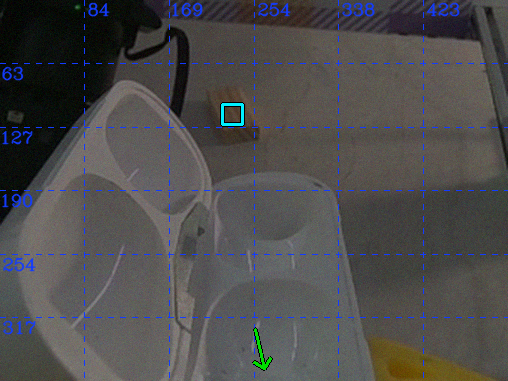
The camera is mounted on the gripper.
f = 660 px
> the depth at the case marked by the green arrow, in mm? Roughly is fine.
It's 65 millimeters away.
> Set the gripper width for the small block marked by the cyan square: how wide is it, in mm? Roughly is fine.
Best guess: 33 millimeters.
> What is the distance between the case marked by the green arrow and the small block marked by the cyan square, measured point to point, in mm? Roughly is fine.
It's about 457 millimeters.
